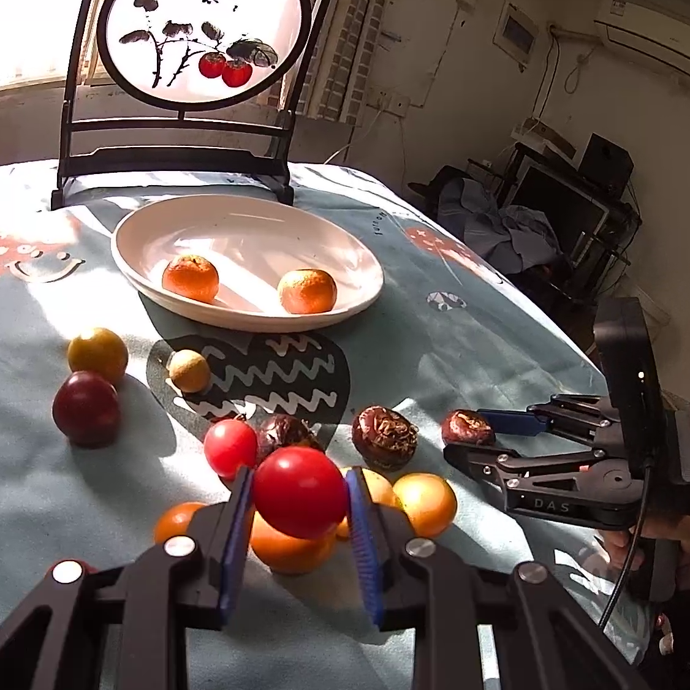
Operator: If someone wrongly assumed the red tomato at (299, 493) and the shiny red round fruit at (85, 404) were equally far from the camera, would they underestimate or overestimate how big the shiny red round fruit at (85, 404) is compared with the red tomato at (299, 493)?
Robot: Underestimate.
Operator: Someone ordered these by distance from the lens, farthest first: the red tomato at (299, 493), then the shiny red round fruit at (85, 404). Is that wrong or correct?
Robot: Wrong.
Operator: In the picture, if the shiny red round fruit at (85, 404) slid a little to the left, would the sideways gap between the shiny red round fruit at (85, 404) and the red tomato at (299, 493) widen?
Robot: Yes.
